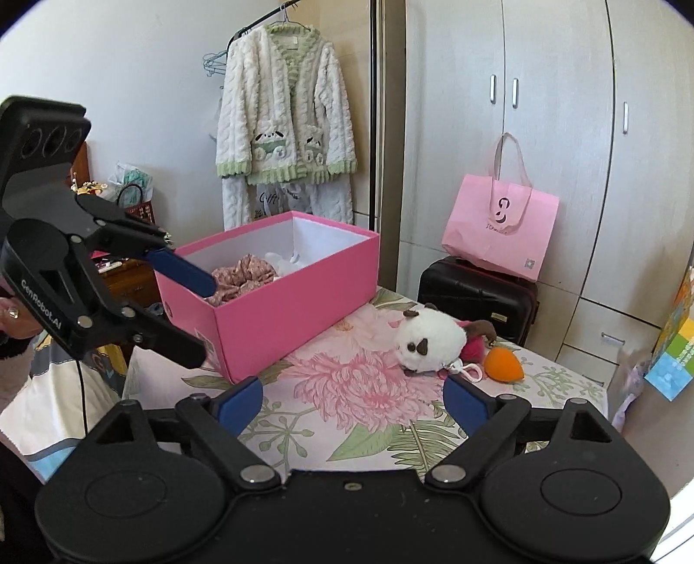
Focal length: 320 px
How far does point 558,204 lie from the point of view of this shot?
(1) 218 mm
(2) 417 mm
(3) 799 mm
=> 3
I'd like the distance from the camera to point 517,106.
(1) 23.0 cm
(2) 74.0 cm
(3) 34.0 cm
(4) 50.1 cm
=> 2
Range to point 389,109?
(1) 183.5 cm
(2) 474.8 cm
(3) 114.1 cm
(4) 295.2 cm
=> 3
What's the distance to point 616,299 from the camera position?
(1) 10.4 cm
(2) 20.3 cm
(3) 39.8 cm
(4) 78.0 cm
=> 4
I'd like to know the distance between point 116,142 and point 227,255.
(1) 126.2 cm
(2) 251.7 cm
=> 1
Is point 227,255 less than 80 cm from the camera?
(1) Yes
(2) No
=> 1
